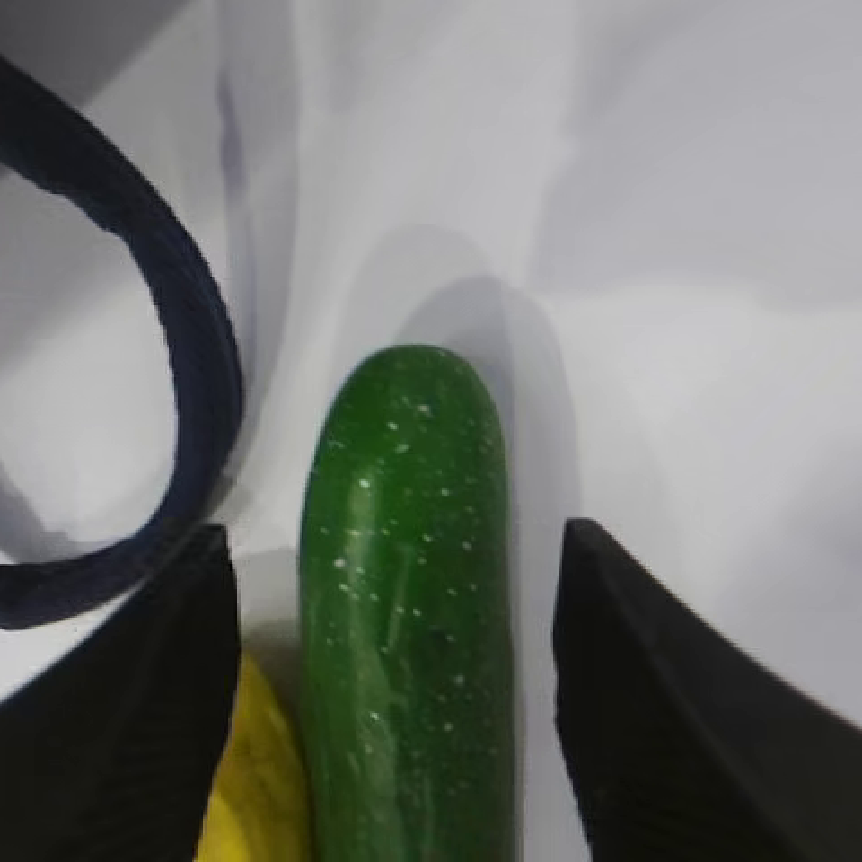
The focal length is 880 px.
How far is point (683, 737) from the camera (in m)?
0.074
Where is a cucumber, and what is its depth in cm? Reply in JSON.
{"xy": [408, 609], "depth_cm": 16.1}
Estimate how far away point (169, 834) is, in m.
0.091
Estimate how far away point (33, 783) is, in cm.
6.5
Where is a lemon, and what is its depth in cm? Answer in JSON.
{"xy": [261, 780], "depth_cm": 17.3}
